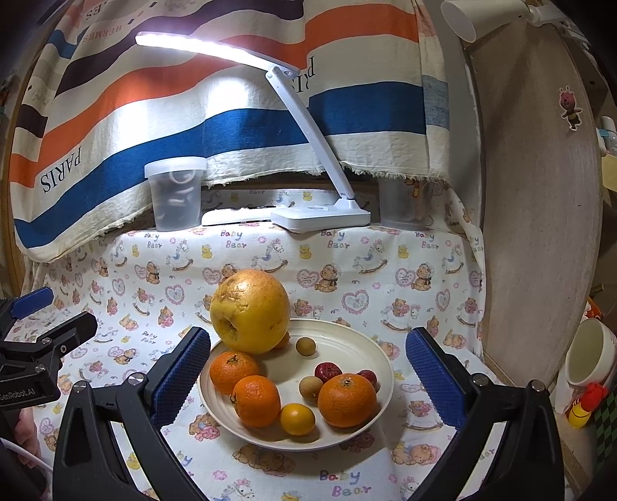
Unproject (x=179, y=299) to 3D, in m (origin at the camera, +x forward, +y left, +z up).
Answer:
(0.316, 0.194, -0.060)

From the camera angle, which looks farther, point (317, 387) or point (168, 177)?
point (168, 177)

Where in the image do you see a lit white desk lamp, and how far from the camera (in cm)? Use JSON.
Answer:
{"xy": [319, 215], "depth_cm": 29.2}

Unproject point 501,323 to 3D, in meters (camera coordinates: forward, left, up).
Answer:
(0.231, -0.258, -0.085)

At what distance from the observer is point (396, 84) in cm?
20.4

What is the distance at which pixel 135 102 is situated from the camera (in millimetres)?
236

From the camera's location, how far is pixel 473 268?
295mm

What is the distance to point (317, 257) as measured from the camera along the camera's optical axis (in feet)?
0.995

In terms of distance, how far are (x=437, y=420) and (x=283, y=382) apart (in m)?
0.166

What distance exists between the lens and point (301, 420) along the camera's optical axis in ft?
0.505

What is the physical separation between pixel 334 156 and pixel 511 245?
269 mm

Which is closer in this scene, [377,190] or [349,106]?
[349,106]

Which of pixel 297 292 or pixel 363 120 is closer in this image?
pixel 363 120

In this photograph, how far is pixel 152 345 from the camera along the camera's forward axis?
0.264 metres

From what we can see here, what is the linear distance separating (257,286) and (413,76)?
0.977 ft

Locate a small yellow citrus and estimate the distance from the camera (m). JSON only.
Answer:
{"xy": [297, 419], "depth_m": 0.154}

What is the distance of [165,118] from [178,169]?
0.139 metres

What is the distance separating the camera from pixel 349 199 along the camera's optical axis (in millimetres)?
342

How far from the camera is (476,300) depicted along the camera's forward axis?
0.286m

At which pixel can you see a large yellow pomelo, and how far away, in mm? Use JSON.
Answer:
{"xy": [250, 311], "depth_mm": 211}
